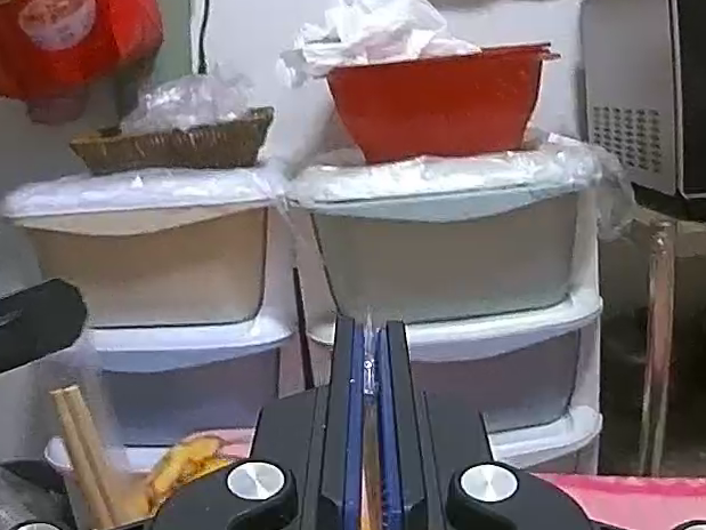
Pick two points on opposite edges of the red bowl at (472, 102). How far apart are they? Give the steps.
True span ≈ 23.5 cm
Edge pixels: (342, 118), (537, 94)
Span in pixels = √((537 − 342)² + (118 − 94)²) = 196 px
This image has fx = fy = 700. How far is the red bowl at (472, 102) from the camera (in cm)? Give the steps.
Distance = focal length × true span / span in pixels = 700 × 23.5 / 196 = 83.9 cm
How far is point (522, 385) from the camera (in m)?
0.81
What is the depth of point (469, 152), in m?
0.80
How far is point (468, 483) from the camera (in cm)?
7.9
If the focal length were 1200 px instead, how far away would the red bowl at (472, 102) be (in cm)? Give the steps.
Distance = focal length × true span / span in pixels = 1200 × 23.5 / 196 = 143.9 cm
